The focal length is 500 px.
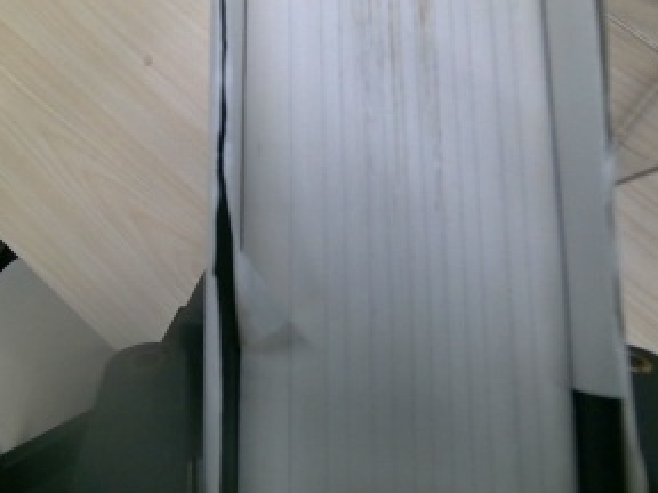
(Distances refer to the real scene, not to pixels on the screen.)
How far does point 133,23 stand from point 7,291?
268 millimetres

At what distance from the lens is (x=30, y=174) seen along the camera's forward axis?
1.038 feet

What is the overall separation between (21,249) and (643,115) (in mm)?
384

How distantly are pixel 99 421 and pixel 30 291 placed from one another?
432mm

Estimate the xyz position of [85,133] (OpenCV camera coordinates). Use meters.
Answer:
(-0.157, -0.073, 0.314)

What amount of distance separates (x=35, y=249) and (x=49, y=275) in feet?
0.063

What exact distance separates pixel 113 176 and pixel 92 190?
0.053 feet

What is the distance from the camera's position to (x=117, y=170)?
311 millimetres

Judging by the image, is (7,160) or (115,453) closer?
(115,453)

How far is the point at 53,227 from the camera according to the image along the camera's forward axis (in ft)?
1.025

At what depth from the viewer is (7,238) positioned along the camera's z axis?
0.315 meters

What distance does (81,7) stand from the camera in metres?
0.320

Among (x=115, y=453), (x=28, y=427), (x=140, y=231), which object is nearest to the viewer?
(x=115, y=453)

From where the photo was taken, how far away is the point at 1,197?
31.7 centimetres

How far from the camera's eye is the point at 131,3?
0.316m

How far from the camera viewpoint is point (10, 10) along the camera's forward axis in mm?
325

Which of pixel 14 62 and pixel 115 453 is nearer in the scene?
pixel 115 453

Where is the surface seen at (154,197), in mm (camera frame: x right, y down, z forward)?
(-110, -31, 308)

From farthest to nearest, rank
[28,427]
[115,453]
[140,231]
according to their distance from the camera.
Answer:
[28,427] > [140,231] > [115,453]

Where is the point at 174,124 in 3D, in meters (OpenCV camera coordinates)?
(-0.097, -0.077, 0.309)

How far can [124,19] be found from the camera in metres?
0.316

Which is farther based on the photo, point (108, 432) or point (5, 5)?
point (5, 5)
